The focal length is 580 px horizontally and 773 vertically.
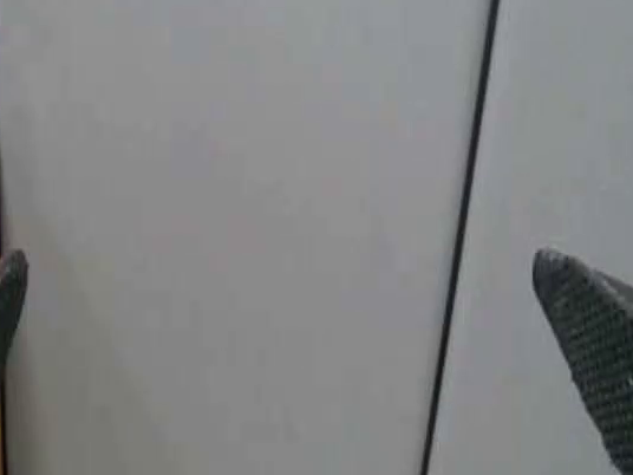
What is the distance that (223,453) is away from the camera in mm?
659

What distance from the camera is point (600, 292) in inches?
4.27

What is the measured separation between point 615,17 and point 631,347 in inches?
17.29

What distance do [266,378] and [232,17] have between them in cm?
28.7

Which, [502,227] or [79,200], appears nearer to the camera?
[502,227]

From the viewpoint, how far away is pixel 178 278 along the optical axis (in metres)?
0.634

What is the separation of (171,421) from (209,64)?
319mm

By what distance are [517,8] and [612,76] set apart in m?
0.081

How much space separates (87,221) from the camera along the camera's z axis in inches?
25.71

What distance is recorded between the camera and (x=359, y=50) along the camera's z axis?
539 millimetres

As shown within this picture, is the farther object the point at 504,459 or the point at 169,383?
the point at 169,383

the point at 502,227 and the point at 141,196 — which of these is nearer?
the point at 502,227

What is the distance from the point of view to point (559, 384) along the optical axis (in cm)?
54.2

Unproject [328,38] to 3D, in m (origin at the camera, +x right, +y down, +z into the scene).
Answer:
(0.009, -0.138, 0.544)

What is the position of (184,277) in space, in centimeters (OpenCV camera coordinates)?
(-14.9, 3.3, 63.2)

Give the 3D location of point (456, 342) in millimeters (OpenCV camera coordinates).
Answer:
(127, 74, 561)

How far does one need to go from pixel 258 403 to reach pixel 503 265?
277 millimetres

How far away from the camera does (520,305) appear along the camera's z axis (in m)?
0.539

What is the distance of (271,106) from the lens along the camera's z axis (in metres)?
0.571

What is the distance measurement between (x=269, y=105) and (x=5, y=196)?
0.368m

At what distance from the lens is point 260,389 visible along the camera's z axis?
2.070ft
